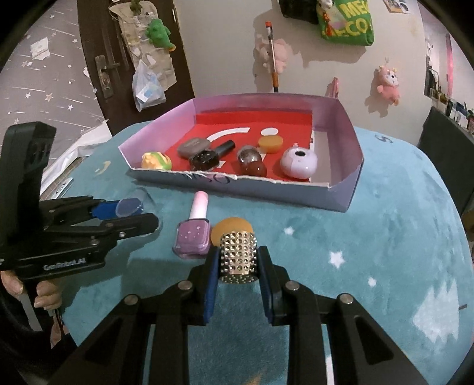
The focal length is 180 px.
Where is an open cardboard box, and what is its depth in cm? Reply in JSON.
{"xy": [347, 189], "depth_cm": 14.6}
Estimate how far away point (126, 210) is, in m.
0.151
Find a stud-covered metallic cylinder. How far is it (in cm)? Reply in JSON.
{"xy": [238, 256], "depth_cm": 10.6}
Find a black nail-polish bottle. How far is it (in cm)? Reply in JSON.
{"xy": [212, 155], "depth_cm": 24.2}
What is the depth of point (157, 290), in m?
0.142
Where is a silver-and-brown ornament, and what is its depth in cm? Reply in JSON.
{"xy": [252, 163], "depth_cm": 21.2}
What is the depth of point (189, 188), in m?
0.234
